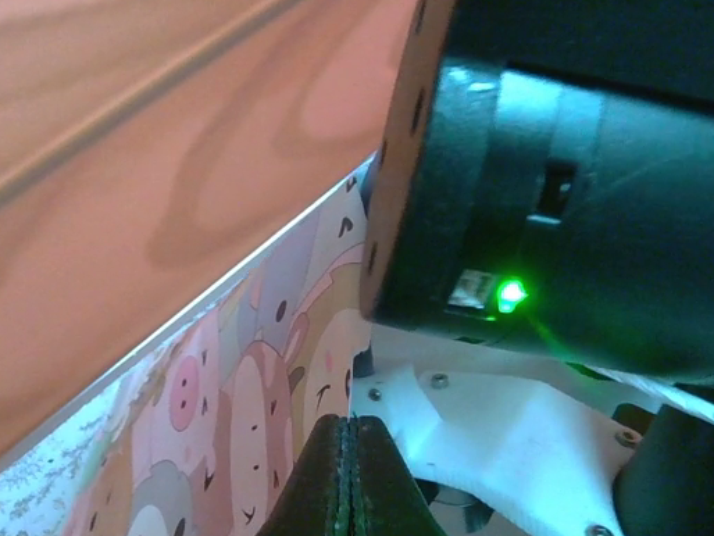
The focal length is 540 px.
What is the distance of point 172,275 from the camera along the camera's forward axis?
0.540 m

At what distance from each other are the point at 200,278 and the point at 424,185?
52.4 centimetres

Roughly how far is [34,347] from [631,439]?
0.502 metres

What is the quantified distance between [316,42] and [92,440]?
425 millimetres

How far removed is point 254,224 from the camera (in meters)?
0.575

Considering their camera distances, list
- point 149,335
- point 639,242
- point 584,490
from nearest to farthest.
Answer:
point 639,242 → point 584,490 → point 149,335

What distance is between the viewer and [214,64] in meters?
0.484

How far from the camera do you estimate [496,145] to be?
0.061 meters

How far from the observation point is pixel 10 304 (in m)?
0.457

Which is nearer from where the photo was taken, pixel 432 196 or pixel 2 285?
pixel 432 196

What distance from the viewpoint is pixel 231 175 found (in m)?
0.537

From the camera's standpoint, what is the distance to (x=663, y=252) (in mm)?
63

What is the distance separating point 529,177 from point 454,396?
95mm

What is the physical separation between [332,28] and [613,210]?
1.770 ft

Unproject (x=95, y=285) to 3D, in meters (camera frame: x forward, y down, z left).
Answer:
(0.496, 0.016, 0.244)

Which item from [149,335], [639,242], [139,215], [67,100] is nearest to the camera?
[639,242]

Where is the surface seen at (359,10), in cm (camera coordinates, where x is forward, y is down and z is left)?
(55.2, -26.6, -0.2)

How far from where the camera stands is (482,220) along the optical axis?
0.210 ft

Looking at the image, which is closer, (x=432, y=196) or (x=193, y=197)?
(x=432, y=196)

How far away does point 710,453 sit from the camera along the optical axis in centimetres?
10.7

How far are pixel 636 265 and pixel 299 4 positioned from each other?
1.711ft

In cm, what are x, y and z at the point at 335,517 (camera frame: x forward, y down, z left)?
(6.3, 2.9, 0.3)

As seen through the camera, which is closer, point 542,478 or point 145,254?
point 542,478
